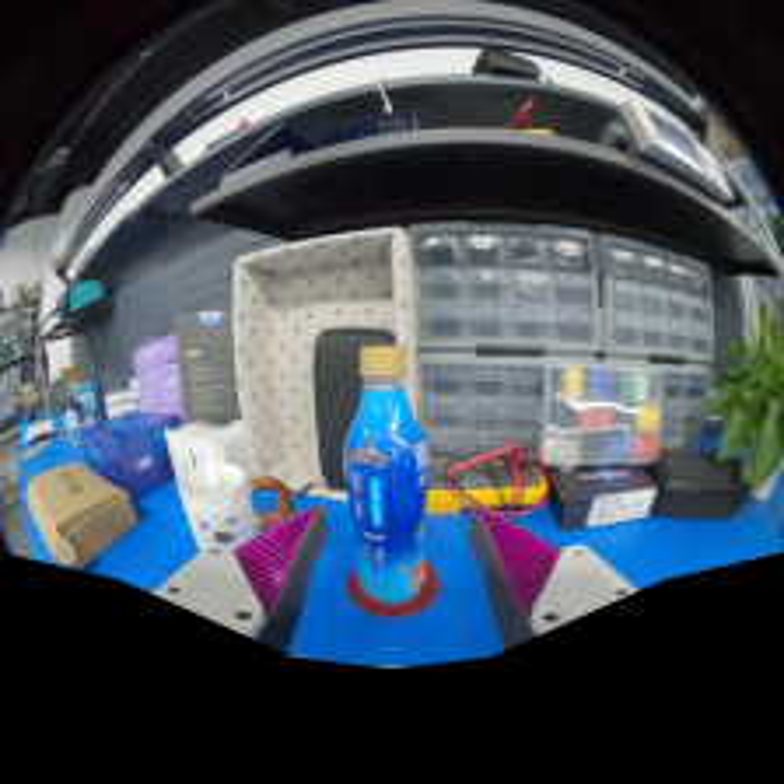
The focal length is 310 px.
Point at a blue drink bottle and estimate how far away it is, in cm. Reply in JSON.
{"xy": [386, 470], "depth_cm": 19.0}
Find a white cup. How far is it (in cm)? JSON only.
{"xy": [218, 502], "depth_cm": 23.8}
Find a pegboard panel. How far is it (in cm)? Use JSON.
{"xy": [201, 285], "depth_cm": 73.4}
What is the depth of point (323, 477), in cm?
42.1
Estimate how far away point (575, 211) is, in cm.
37.6
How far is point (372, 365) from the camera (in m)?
0.196
